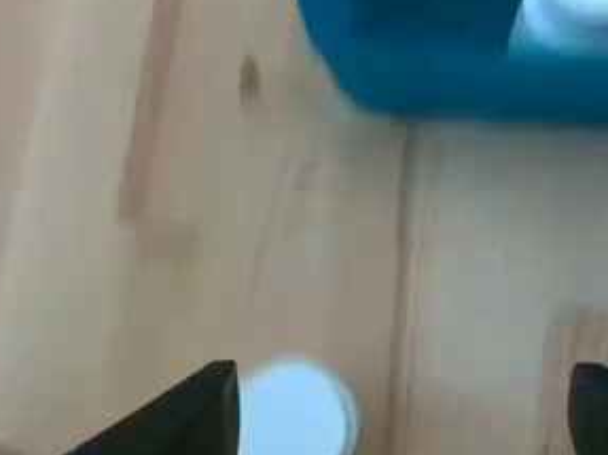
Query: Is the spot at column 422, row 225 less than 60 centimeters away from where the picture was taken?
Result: yep
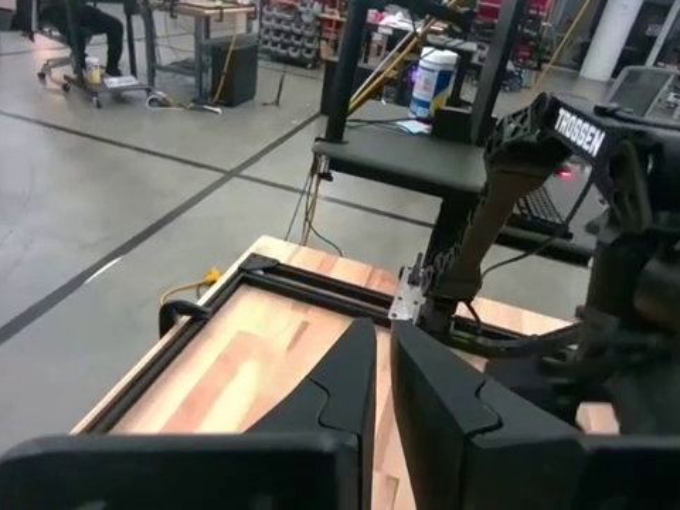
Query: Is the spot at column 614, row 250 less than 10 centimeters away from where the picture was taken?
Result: nope
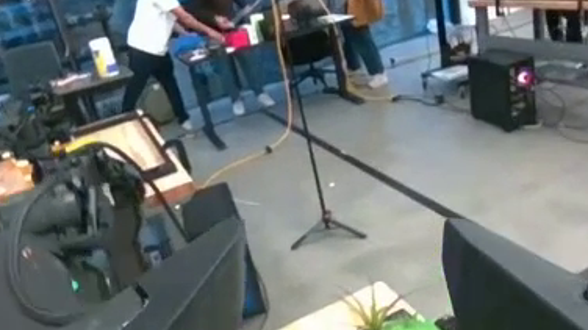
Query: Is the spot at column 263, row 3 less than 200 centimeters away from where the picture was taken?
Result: nope
